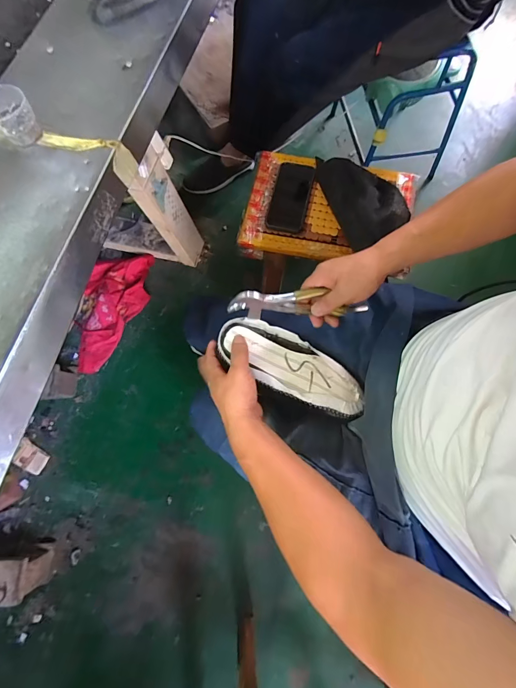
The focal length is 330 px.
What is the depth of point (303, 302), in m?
0.45
